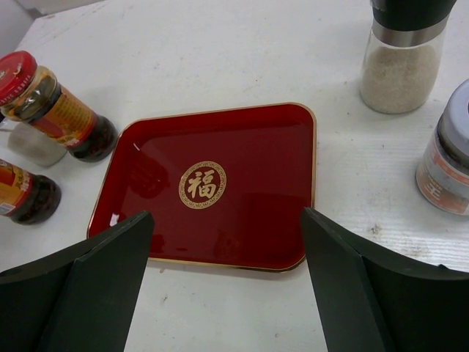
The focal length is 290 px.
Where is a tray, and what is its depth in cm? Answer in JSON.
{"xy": [256, 220], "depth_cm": 27.1}
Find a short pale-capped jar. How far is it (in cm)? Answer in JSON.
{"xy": [448, 158], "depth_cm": 17.4}
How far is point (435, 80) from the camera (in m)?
0.25
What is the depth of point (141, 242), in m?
0.13
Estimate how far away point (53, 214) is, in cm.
36.6
